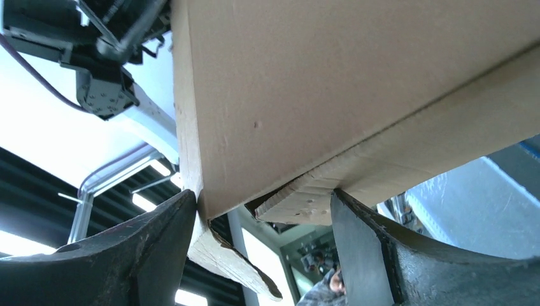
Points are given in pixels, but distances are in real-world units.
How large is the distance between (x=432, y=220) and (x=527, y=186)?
1.274 feet

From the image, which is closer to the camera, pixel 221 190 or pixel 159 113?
pixel 221 190

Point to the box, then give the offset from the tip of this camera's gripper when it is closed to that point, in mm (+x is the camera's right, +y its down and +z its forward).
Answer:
(331, 83), offset (29, -49, -38)

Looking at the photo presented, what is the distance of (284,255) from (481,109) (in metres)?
4.034

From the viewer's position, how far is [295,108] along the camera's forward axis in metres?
0.121

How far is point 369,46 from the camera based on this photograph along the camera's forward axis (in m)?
0.101

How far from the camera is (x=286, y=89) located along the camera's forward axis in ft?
0.417

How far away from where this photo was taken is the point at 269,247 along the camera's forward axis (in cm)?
379.8

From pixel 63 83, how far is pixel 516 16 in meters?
0.756

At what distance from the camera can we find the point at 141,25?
0.233 metres

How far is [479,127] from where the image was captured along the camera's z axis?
10.1 centimetres

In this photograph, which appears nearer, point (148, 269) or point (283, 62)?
point (148, 269)

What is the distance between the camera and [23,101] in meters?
0.608

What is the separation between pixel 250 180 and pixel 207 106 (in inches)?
2.37

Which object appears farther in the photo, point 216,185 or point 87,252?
point 216,185

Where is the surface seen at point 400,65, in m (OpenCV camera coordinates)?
(0.043, -0.030, 0.091)

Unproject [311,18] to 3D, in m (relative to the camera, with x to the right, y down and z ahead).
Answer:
(0.019, -0.061, 0.123)

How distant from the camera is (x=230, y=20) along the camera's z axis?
0.167 metres
